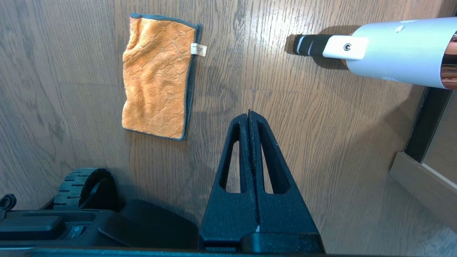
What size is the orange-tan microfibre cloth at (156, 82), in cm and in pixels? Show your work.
Physical size ≈ 23.6 cm
Edge pixels: (150, 134), (165, 16)
Size in the image = √((165 - 150)² + (134 - 16)²) = 119 px
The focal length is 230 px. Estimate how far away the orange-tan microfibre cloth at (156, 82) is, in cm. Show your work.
Depth = focal length × physical size / size in the image = 230 × 23.6 / 119 = 45.6 cm
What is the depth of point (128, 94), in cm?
46.8
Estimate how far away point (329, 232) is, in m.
0.605
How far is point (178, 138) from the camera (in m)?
0.501
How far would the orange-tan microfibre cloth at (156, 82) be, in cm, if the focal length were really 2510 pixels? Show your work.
Depth = focal length × physical size / size in the image = 2510 × 23.6 / 119 = 497.8 cm
